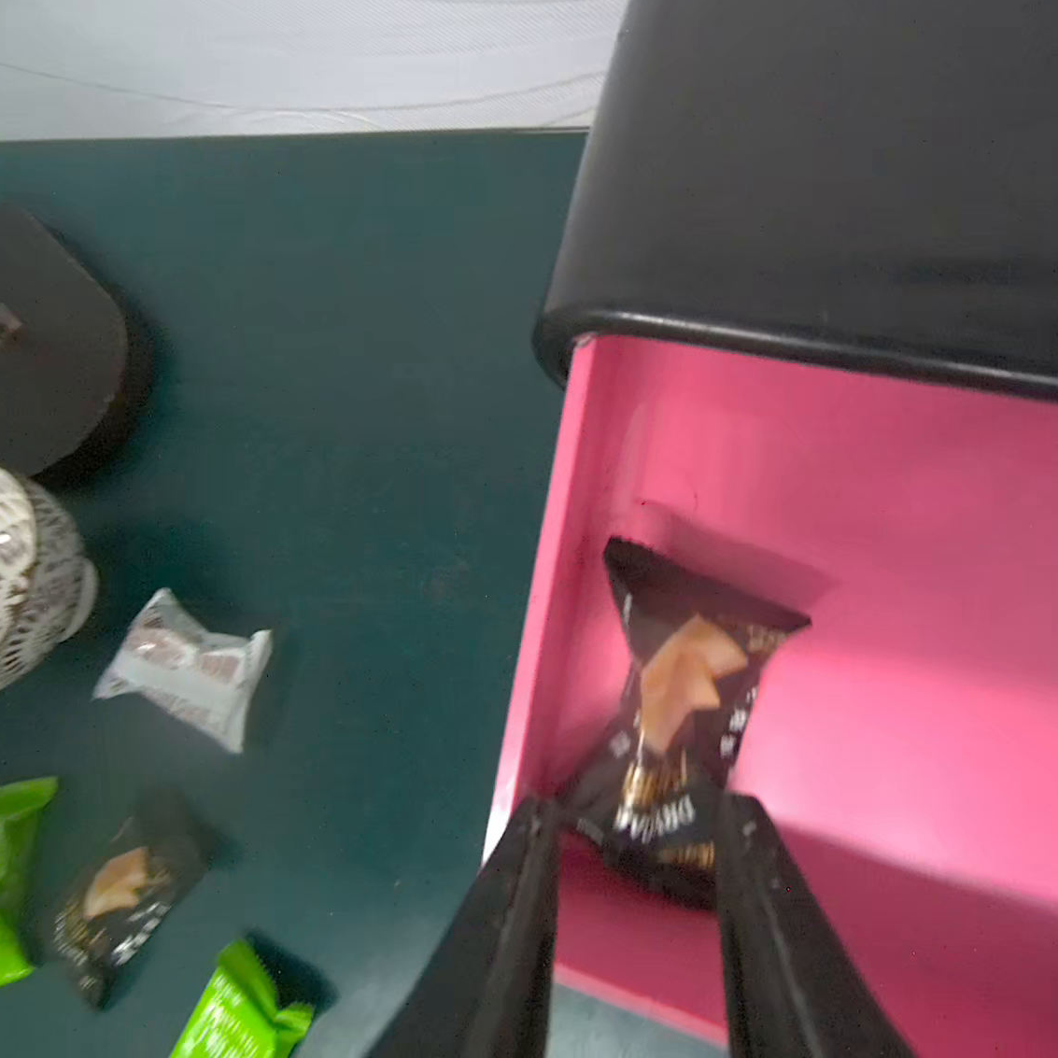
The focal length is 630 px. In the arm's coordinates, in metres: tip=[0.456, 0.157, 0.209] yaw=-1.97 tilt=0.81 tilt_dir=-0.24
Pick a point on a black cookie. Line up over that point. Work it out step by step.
Black cookie: pixel (688, 705)
Spot straight below the gripper: (659, 794)
Error right in the picture ≈ 0.008 m
Error up in the picture ≈ 0.021 m
Picture right, in the arm's axes = (cos(yaw), sin(yaw)) = (cos(-1.97), sin(-1.97)) = (-0.389, -0.921)
Picture up, in the arm's axes = (-sin(yaw), cos(yaw)) = (0.921, -0.389)
Move = error right × picture right + error up × picture up = 0.008 × (-0.389, -0.921) + 0.021 × (0.921, -0.389) = (0.016, -0.016) m
Target = tip + move = (0.456, 0.157) + (0.016, -0.016) = (0.472, 0.141) m
Distance to move = √(0.016² + (-0.016)²) = 0.023 m
Lined up before moving (within 0.02 m)? 0.023 ≥ 0.02, so no
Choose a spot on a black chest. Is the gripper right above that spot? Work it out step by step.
Black chest: pixel (1014, 134)
Spot straight below the gripper: (659, 794)
Error right in the picture ≈ 0.087 m
Error up in the picture ≈ 0.134 m
Picture right, in the arm's axes = (cos(yaw), sin(yaw)) = (cos(-1.97), sin(-1.97)) = (-0.389, -0.921)
Picture up, in the arm's axes = (-sin(yaw), cos(yaw)) = (0.921, -0.389)
Move = error right × picture right + error up × picture up = 0.087 × (-0.389, -0.921) + 0.134 × (0.921, -0.389) = (0.090, -0.132) m
Target = tip + move = (0.456, 0.157) + (0.090, -0.132) = (0.546, 0.025) m
Distance to move = √(0.090² + (-0.132)²) = 0.160 m
Lined up (within 0.02 m)? 0.160 ≥ 0.02, so no
